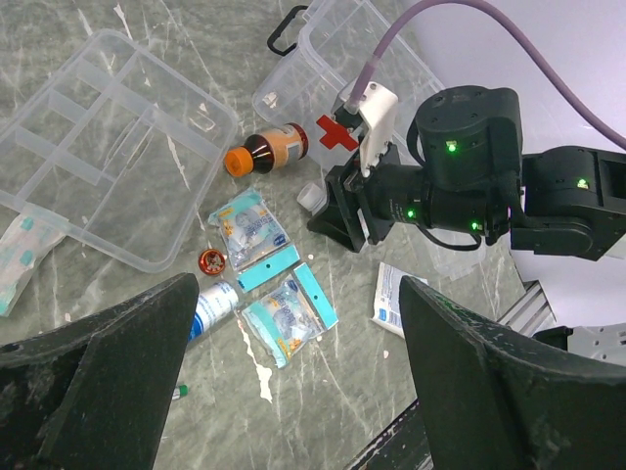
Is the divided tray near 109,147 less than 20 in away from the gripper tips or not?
yes
